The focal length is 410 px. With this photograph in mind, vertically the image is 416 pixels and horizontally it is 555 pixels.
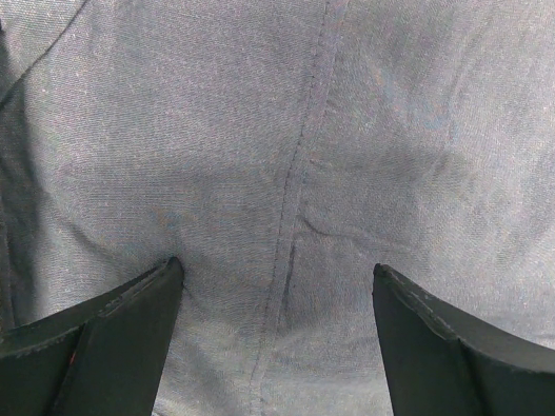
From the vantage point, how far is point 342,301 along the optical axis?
0.171 m

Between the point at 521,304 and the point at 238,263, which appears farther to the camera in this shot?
the point at 521,304

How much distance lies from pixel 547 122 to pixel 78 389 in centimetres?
17.9

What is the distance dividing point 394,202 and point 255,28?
8.1cm

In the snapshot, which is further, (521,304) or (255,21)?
(521,304)

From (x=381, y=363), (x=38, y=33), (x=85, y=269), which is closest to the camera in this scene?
(x=38, y=33)

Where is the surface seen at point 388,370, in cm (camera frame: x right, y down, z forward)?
(3.4, 5.0, 12.4)

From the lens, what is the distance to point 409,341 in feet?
0.336

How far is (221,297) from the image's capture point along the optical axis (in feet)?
0.529

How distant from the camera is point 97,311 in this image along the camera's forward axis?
9.6cm

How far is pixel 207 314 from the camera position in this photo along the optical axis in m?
0.163

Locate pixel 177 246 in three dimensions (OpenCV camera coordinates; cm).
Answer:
(-3.7, 1.4, 15.2)

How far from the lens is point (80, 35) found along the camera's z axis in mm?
124

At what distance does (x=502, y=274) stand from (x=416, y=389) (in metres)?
0.110

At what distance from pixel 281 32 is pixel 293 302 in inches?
3.97

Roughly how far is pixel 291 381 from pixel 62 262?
0.344 ft

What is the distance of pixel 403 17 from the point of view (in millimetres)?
136

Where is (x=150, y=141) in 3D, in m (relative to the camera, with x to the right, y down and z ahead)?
(-0.042, -0.022, 0.138)

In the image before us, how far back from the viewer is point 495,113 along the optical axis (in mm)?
153

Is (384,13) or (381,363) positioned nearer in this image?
(384,13)

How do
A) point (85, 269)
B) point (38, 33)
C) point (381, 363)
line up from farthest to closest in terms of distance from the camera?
point (381, 363)
point (85, 269)
point (38, 33)

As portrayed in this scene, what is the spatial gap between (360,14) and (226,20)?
0.043 meters

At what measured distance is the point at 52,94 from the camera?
12.8 cm
